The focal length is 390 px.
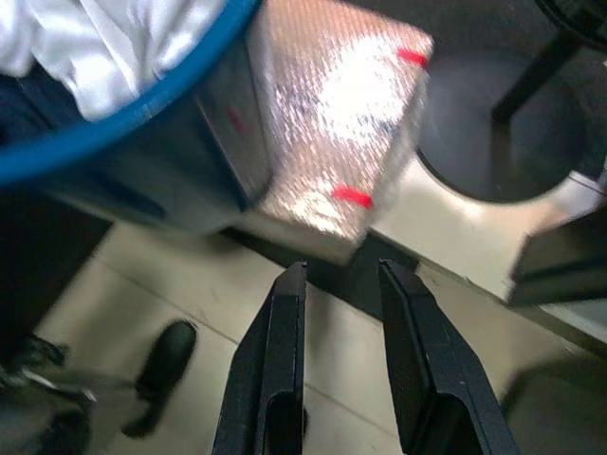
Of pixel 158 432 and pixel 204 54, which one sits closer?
pixel 204 54

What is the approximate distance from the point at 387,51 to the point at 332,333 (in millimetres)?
459

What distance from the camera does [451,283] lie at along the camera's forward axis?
27.11 inches

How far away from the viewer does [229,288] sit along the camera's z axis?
0.699m

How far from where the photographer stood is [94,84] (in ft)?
0.923

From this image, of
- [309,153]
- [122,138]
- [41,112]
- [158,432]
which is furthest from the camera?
[158,432]

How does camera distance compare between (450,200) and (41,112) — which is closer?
(41,112)

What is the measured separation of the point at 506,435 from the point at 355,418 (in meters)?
0.666

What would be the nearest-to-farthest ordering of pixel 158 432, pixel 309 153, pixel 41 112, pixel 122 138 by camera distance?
pixel 122 138 → pixel 41 112 → pixel 309 153 → pixel 158 432

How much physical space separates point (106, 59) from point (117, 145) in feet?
0.490

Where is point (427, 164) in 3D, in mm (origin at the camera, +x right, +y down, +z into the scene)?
(219, -104, 684)

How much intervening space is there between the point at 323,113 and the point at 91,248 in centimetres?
54.2

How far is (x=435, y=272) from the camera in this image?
0.687 m

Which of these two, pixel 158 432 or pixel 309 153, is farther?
pixel 158 432

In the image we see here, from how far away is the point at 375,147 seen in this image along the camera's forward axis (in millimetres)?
469

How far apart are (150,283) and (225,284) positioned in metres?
0.137

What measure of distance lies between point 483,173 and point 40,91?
65.5 centimetres

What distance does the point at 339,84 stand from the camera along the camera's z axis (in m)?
0.489

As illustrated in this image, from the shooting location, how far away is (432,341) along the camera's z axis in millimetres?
74

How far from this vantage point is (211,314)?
27.09 inches

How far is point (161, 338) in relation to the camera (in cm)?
67.2

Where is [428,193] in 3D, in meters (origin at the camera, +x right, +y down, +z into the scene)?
(0.218, -0.051, 0.676)

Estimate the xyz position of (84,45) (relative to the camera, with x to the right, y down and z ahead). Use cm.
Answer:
(-15.9, -12.8, 27.8)
